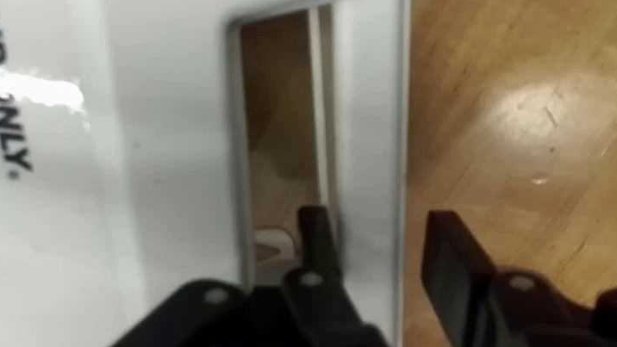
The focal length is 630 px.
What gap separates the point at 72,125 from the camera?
4.69 inches

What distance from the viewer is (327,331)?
101mm

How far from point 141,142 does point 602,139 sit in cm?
16.0

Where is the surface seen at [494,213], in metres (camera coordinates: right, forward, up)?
(0.064, 0.222, -0.014)

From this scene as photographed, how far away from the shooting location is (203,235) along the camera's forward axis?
128mm

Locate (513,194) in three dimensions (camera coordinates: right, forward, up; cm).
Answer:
(6.9, 22.0, -0.7)

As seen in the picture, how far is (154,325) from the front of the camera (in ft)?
0.349

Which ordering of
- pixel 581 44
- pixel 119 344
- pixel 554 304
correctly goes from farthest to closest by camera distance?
pixel 581 44 > pixel 554 304 > pixel 119 344

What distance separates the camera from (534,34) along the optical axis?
20.2 cm

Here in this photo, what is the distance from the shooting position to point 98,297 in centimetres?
13.2

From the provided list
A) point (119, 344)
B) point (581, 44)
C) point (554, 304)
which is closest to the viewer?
point (119, 344)

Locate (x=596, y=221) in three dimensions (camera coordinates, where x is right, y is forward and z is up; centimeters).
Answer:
(10.0, 22.5, -1.7)

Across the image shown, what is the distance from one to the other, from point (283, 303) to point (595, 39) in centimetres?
14.2

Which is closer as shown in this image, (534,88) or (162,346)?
(162,346)

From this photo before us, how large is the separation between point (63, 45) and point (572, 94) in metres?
0.161

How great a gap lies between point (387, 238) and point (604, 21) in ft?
0.367

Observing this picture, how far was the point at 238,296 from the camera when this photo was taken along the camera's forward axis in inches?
4.60

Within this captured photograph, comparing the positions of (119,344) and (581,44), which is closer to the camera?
(119,344)

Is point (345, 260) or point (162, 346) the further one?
point (345, 260)

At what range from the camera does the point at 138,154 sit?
122mm

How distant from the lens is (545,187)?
22.0 centimetres

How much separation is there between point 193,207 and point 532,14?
5.13 inches
